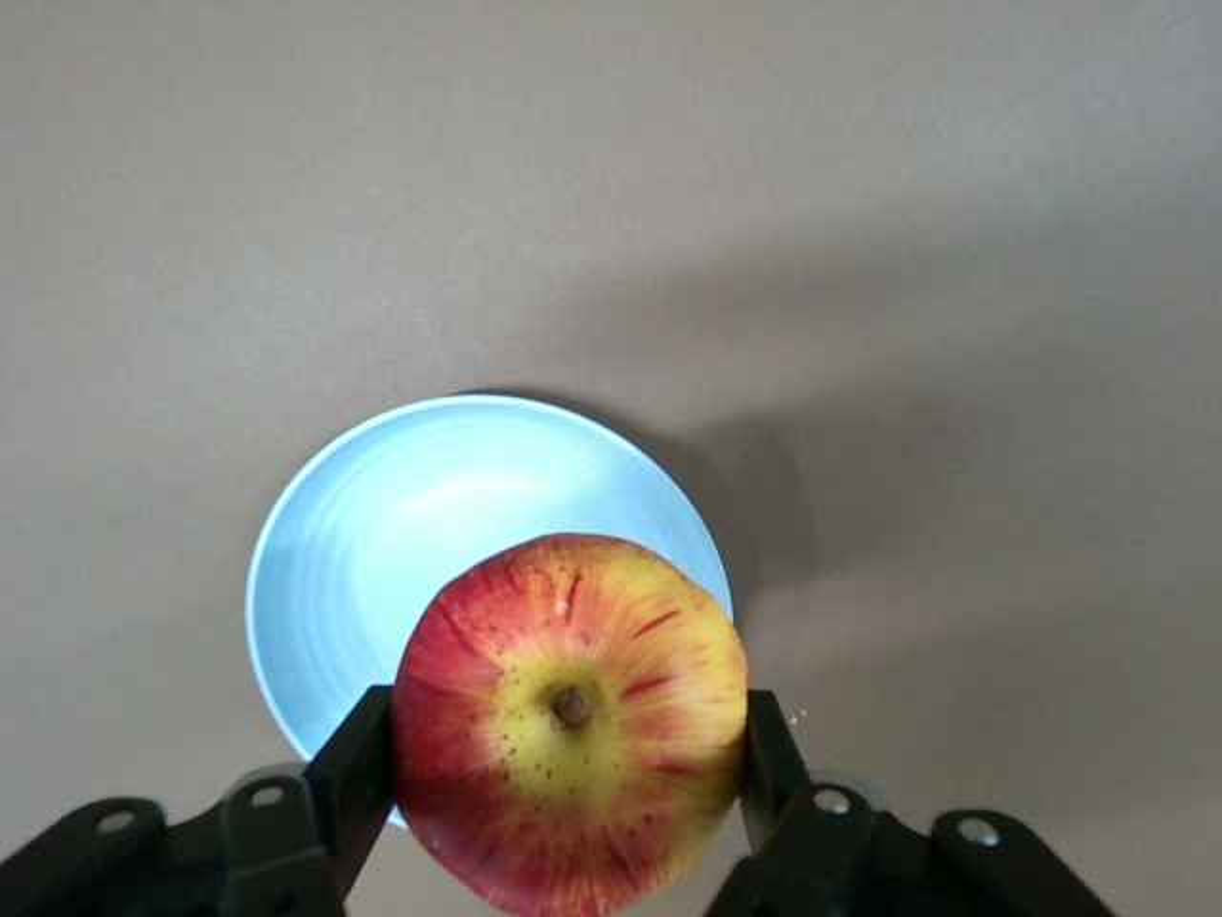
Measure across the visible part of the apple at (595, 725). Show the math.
Actual span ≈ 6.6 cm
Opposite edges: (392, 725), (743, 725)
Span in pixels = 743 − 392 = 351 px
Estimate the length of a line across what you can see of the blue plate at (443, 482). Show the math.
Actual span ≈ 18.0 cm
Opposite edges: (247, 619), (666, 476)
Span in pixels = √((666 − 247)² + (619 − 476)²) = 443 px
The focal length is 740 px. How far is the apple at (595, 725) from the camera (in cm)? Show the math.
Depth = focal length × actual span / span in pixels = 740 × 6.6 / 351 = 13.9 cm
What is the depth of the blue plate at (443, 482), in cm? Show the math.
Depth = focal length × actual span / span in pixels = 740 × 18.0 / 443 = 30.1 cm
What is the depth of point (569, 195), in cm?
28.9
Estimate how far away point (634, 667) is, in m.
0.13
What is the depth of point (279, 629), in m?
0.31
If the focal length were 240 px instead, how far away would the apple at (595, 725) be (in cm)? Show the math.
Depth = focal length × actual span / span in pixels = 240 × 6.6 / 351 = 4.5 cm
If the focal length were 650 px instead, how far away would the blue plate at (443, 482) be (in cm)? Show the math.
Depth = focal length × actual span / span in pixels = 650 × 18.0 / 443 = 26.4 cm
